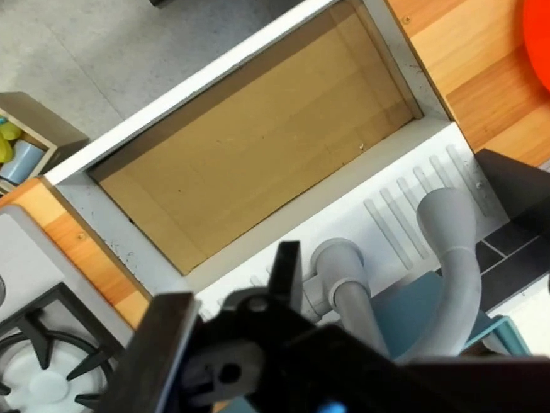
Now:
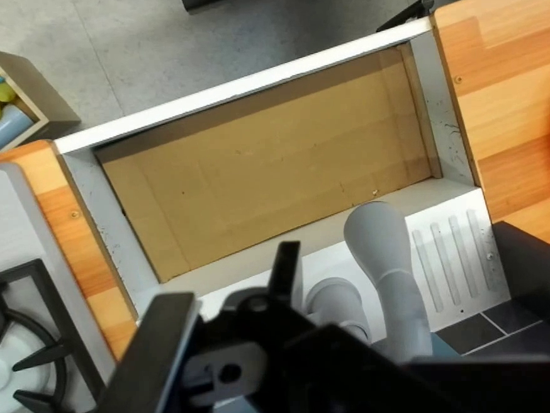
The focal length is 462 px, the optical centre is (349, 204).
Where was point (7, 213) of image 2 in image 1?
[22, 249]
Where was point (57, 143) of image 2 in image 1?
[47, 176]
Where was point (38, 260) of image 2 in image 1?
[61, 283]
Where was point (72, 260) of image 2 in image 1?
[91, 276]
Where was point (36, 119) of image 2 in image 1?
[45, 148]
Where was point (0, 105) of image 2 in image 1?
[11, 143]
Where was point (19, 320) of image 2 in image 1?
[60, 338]
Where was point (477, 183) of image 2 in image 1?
[451, 117]
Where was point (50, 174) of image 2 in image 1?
[48, 206]
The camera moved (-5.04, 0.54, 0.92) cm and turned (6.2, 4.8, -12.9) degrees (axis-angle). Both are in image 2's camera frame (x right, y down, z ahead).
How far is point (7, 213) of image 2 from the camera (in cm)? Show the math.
Match in image 1: (22, 249)
Lens distortion: small
With the camera's turn undone = (22, 249) rotated by (-6.2, -4.8, 12.9) degrees = (-51, 220)
Shift in x = -51 - 7 = -58 px
Pixels from centre = -51 - 349 = -400 px
Depth = (focal length * move right - pixels from centre * move ahead) / shift = (462 * (-5.04) - (-400) * 0.92) / (-58) = (-2328.48 - (-368)) / (-58) = -1960.48 / (-58) = 33.8 cm
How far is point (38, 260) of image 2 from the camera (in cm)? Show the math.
Match in image 1: (61, 283)
Lens distortion: small
With the camera's turn undone = (61, 283) rotated by (-6.2, -4.8, 12.9) degrees = (-19, 265)
Shift in x = -19 - 38 = -57 px
Pixels from centre = -19 - 349 = -368 px
Depth = (focal length * move right - pixels from centre * move ahead) / shift = (462 * (-5.04) - (-368) * 0.92) / (-57) = (-2328.48 - (-338.56)) / (-57) = -1989.92 / (-57) = 34.9 cm
